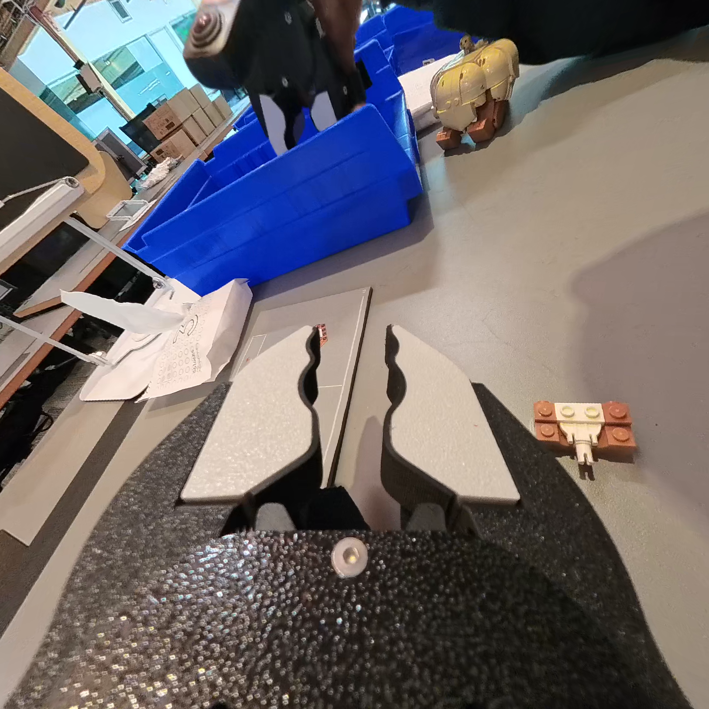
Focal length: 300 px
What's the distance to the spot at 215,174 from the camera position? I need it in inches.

17.1 inches

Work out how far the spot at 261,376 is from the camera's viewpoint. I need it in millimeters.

95 millimeters

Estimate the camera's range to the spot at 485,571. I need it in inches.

1.9 inches

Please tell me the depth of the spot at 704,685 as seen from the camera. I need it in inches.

3.4 inches

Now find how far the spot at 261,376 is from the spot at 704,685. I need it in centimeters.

15.8 centimeters

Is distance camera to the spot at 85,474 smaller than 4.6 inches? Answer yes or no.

no

